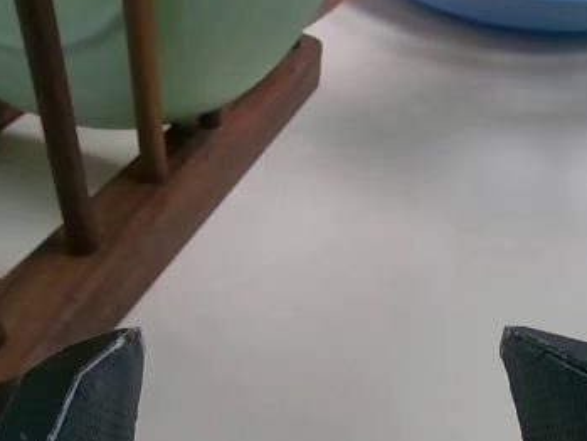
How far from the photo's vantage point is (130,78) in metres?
0.172

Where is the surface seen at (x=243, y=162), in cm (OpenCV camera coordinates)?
(-1.8, -2.0, 24.2)

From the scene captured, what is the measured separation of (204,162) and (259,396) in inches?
3.19

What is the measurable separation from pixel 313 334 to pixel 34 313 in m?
0.075

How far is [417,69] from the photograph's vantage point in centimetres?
32.5

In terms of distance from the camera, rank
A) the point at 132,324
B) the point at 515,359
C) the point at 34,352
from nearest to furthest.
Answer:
the point at 515,359, the point at 34,352, the point at 132,324

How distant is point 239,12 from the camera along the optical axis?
0.182 metres

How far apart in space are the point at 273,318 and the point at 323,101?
0.133 m

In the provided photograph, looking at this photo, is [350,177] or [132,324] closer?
[132,324]

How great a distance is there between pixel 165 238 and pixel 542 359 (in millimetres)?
127

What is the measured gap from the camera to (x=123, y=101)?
0.196 metres

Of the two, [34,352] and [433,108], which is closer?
[34,352]

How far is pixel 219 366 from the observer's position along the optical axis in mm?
175

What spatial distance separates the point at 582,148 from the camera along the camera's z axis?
275mm

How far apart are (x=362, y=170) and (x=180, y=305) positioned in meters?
0.096

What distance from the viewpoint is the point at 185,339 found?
18.2cm

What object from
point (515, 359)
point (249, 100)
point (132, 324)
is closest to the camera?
point (515, 359)

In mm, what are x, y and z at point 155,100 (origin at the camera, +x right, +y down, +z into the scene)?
(-36, -31, 177)

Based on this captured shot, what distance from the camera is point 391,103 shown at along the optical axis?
0.974 ft

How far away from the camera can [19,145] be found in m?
0.252

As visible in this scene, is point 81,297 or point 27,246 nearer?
point 81,297

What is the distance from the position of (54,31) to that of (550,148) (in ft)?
0.666

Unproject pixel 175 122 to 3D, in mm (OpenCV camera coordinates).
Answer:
(-38, -31, 218)
